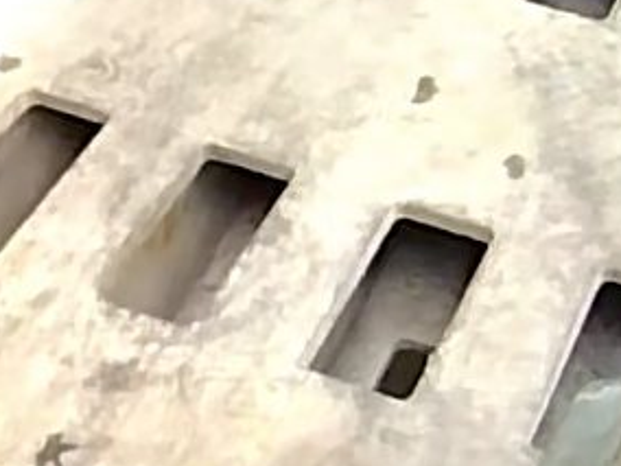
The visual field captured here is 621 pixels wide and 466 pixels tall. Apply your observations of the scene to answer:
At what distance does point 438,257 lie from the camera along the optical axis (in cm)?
74.8

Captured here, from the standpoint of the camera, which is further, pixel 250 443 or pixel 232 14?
pixel 232 14

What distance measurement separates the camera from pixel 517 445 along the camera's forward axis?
0.545m

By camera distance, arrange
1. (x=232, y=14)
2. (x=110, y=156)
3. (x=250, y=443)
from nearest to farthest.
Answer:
(x=250, y=443) < (x=110, y=156) < (x=232, y=14)

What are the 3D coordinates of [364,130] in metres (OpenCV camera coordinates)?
(0.028, -0.054, 0.677)

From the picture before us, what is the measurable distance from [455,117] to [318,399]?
0.189m

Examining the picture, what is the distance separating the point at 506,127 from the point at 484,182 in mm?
41

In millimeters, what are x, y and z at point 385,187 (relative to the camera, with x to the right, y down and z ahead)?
(38, -23, 647)

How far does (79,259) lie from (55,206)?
42 mm

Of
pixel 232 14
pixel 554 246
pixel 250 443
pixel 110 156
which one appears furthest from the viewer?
pixel 232 14

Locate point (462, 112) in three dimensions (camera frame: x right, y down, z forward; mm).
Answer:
(81, -64, 680)

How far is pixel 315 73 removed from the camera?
0.710m

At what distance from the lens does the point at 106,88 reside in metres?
0.716

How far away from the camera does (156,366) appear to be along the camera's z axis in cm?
58.7

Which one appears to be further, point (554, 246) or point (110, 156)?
point (110, 156)

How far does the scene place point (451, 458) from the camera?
0.543 meters

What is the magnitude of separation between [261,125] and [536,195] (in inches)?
5.90

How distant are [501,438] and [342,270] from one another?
11.8 cm

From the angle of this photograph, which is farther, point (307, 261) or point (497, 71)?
point (497, 71)

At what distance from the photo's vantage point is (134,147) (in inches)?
26.86

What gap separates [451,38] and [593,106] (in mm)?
96

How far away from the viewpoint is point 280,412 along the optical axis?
0.565 metres

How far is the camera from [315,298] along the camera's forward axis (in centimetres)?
60.3
